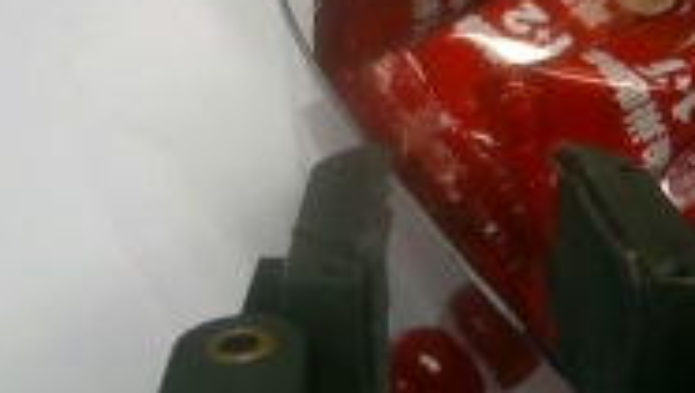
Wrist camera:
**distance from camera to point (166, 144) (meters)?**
0.186 m

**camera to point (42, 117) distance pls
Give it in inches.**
7.3 in

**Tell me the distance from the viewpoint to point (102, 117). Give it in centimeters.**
18.8 cm

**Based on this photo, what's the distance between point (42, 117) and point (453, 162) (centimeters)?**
11.5 cm

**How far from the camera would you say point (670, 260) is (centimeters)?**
7.2 cm

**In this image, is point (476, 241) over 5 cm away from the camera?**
Yes

